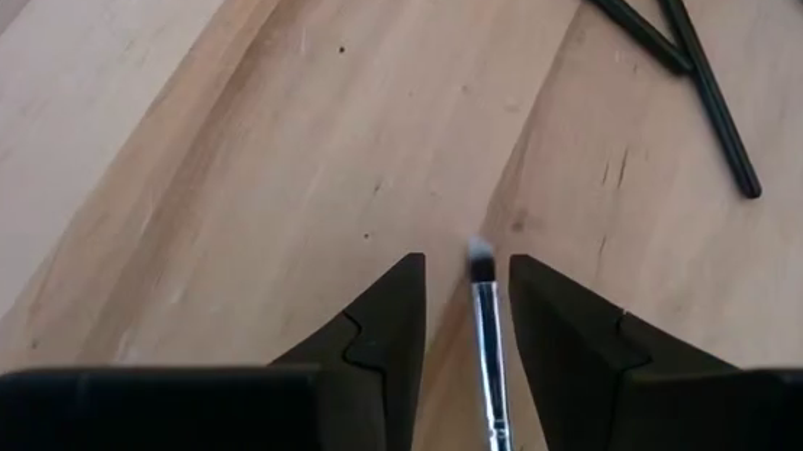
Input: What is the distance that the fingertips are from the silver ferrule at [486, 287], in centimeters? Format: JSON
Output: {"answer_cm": 1.5}
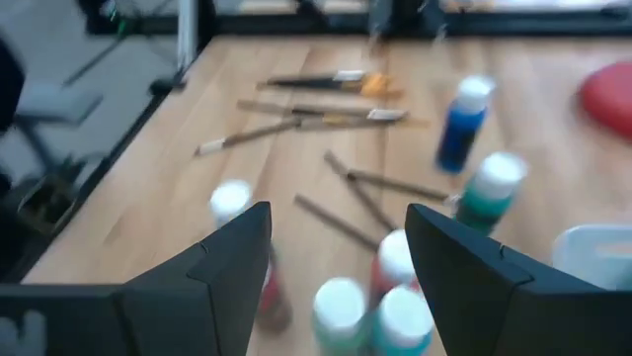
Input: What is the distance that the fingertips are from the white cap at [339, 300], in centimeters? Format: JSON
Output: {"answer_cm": 7.5}
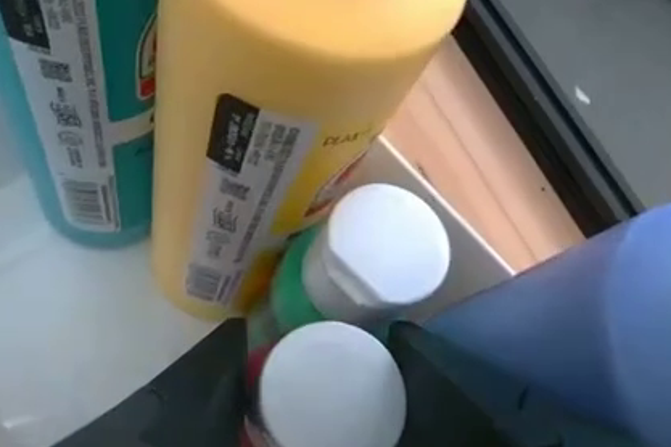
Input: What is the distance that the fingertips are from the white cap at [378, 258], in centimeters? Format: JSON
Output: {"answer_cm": 2.7}
